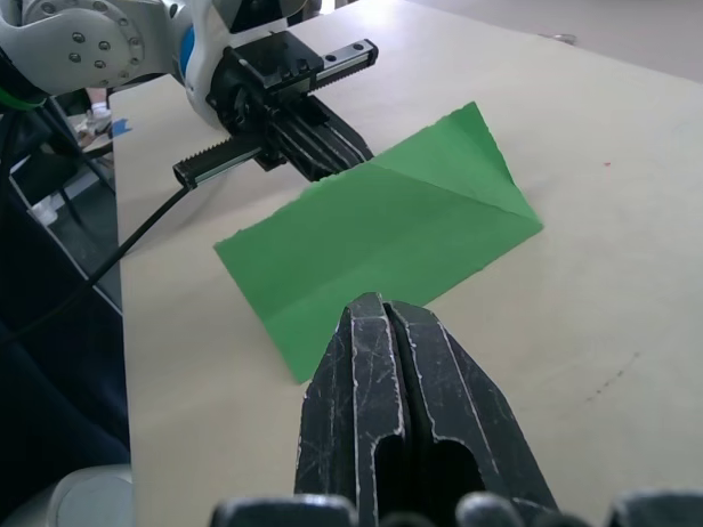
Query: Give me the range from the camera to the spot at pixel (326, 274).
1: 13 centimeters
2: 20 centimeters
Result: 2
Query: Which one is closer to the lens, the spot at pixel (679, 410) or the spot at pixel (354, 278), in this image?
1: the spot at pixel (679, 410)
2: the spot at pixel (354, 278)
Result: 1
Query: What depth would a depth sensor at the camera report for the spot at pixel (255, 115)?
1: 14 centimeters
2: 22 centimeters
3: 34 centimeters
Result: 2
